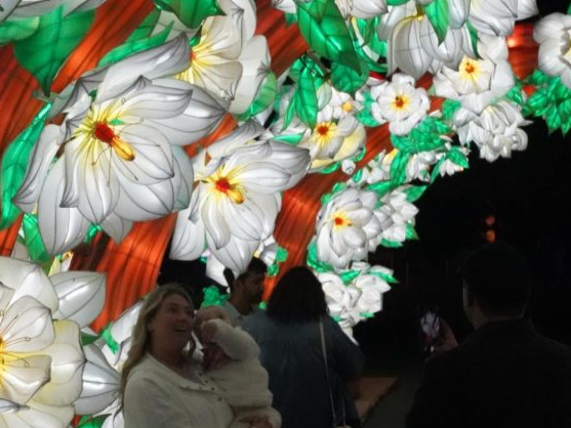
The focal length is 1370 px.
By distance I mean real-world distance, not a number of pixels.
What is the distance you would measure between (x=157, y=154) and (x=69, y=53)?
175 mm

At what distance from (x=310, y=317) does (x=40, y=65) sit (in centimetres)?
502

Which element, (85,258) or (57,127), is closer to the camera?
(57,127)

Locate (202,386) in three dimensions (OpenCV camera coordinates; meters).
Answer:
(-0.26, 0.54, 4.26)

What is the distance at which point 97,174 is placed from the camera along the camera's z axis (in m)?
1.82

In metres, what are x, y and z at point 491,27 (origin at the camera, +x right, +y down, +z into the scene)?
(0.55, -0.50, 3.69)

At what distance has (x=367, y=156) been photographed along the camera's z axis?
10.3 meters

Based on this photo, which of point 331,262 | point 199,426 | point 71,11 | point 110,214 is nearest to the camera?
point 71,11

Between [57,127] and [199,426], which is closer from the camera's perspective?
[57,127]

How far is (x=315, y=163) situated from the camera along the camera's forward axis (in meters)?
6.29

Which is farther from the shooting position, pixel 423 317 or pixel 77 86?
pixel 423 317

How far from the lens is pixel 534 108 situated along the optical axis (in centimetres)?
944

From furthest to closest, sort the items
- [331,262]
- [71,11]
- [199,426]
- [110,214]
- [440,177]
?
1. [440,177]
2. [331,262]
3. [199,426]
4. [110,214]
5. [71,11]

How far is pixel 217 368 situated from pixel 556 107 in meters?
4.85

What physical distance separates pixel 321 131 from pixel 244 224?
3.45 metres

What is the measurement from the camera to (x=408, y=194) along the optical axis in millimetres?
11572

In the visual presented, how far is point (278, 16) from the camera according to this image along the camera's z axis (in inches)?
210

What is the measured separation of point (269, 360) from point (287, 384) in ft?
0.49

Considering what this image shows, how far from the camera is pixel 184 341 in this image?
4.19 m

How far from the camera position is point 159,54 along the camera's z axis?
69.1 inches

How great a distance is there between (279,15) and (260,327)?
6.36 feet

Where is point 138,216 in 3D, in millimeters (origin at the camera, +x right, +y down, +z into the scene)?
(-197, 3, 1830)

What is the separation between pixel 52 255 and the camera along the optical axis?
1.91 metres
